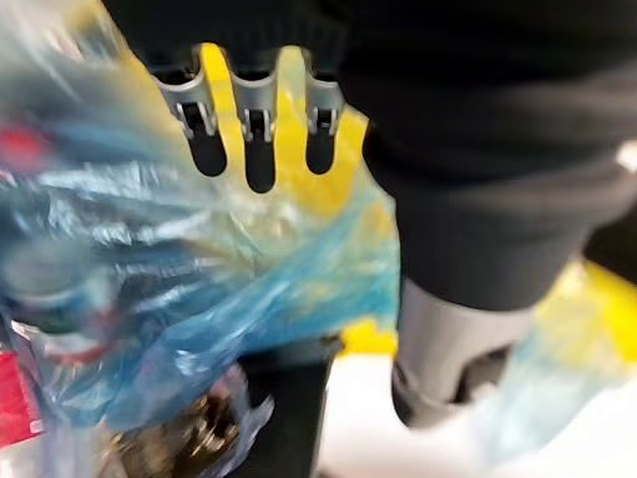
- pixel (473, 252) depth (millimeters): 84
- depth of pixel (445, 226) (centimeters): 7.9
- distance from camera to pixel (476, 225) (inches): 3.0
